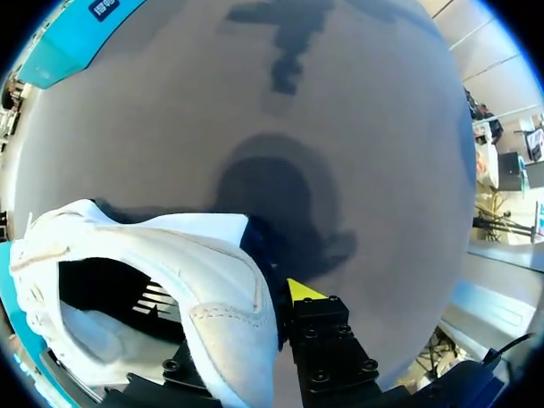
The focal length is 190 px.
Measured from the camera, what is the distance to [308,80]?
14.1 cm

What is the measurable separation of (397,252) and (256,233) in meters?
0.13

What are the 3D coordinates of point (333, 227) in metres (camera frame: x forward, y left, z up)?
(0.144, -0.049, -0.018)

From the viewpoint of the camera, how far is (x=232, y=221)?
0.12 meters

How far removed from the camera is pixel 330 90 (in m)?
0.14

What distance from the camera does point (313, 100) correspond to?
142 mm

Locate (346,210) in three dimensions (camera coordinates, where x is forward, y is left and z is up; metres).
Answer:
(0.144, -0.060, -0.005)

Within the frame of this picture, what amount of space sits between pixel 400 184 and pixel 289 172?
107 mm

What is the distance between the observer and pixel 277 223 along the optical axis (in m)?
0.14

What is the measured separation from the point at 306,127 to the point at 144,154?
14.1 centimetres

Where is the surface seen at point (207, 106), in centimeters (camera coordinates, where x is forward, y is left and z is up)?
(13.7, 5.4, 8.2)

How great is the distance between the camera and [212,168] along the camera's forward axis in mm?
138

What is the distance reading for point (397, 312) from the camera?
14.9 cm

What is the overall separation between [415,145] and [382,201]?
0.257ft

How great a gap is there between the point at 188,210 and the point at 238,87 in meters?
0.11

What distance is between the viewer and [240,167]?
0.14m

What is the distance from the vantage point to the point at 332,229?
144mm

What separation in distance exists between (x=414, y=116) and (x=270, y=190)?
0.18m
